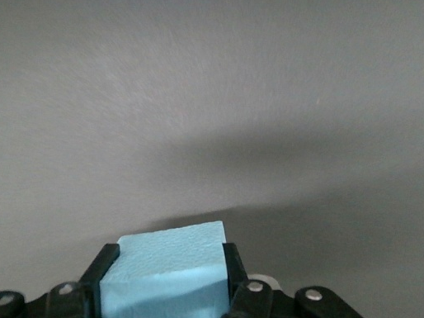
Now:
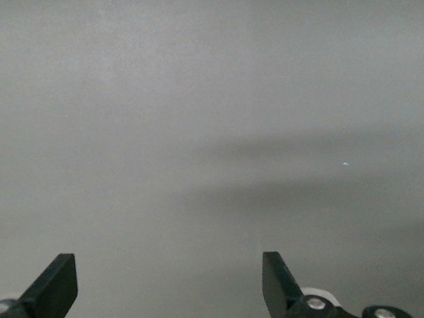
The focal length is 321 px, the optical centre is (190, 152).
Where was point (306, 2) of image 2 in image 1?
out of view
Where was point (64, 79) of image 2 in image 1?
[49, 222]
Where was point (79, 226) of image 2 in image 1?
out of view
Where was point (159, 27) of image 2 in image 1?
[234, 85]
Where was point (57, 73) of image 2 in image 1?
[32, 213]
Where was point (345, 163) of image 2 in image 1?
out of view
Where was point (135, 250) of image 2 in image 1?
out of view
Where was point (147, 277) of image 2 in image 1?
out of view
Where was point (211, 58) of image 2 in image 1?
[355, 130]
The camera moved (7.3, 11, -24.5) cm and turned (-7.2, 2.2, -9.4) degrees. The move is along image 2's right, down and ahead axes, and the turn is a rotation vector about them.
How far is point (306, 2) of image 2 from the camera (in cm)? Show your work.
Match in image 1: out of view, so can't triangulate
Depth by eye ≈ 43.4 cm
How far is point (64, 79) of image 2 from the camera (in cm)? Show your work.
Match in image 1: (49, 222)
Lens distortion: small
Without the rotation = (49, 222) rotated by (7.2, -2.2, 9.4) degrees = (30, 157)
Shift in y = 157 − 79 = 78 px
Pixels from centre = 157 − 152 = 5 px
Depth = (focal length × move down − pixels from centre × move ahead) ÷ shift = (321 × 11 − 5 × (-24.5)) ÷ 78 = (3531 − (-122.5)) ÷ 78 = 3653.5 ÷ 78 = 46.8 cm
